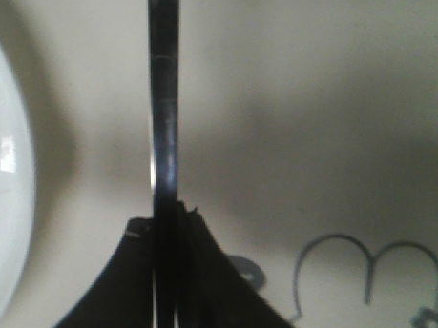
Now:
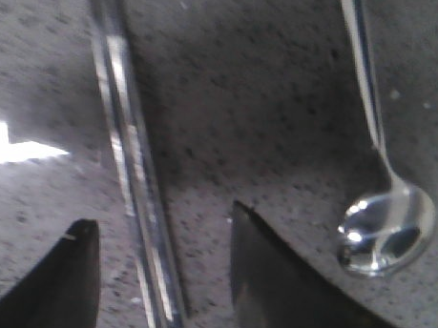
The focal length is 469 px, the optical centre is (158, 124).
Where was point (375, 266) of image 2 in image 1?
out of view
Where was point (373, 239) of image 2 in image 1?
out of view
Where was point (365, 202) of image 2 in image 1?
out of view
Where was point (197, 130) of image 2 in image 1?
out of view
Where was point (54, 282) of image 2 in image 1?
on the gripper
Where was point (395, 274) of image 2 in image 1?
out of view
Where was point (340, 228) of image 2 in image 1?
out of view
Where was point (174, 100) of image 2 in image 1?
out of view
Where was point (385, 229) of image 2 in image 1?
out of view
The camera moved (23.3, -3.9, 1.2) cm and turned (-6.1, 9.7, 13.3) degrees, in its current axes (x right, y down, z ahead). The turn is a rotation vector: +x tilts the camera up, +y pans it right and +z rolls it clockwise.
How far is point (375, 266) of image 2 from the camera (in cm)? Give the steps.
In image 1: out of view, so can't triangulate
Estimated depth: about 17.9 cm
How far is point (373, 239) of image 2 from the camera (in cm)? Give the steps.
In image 1: out of view, so can't triangulate
Estimated depth: about 17.6 cm
